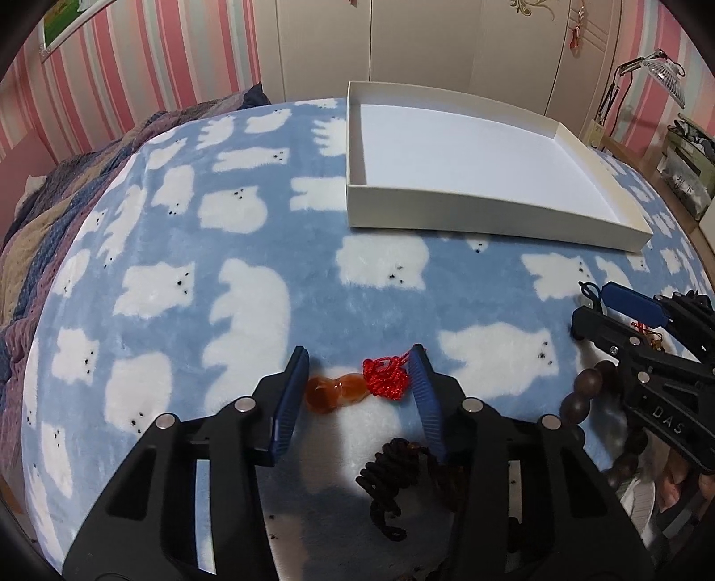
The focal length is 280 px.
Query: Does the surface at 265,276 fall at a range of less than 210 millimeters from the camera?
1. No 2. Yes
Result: 2. Yes
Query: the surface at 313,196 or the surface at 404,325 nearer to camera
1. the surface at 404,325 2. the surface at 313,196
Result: 1. the surface at 404,325
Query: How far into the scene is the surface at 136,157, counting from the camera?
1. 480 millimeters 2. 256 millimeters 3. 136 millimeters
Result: 2. 256 millimeters
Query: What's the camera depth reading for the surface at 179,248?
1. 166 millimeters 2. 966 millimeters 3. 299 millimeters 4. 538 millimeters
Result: 1. 166 millimeters
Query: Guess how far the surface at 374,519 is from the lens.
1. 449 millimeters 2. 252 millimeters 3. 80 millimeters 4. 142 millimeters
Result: 3. 80 millimeters
